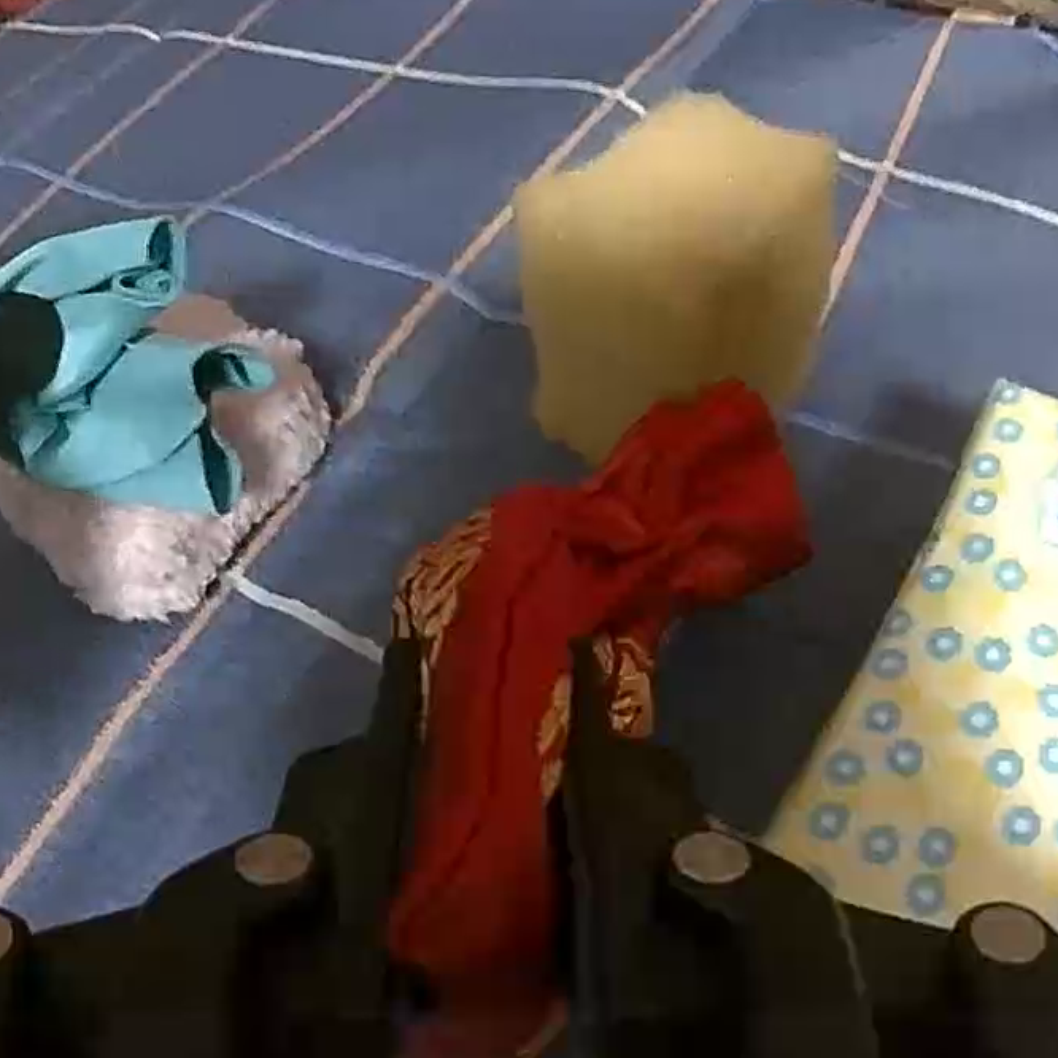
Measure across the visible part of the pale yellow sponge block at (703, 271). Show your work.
Physical size: about 5.6 cm
Edges: (523, 291), (831, 257)
Size in pixels = sqrt((831 - 523)^2 + (291 - 257)^2) = 310 px
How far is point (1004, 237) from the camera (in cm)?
22.7
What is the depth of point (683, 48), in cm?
30.1
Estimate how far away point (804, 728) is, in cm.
16.2
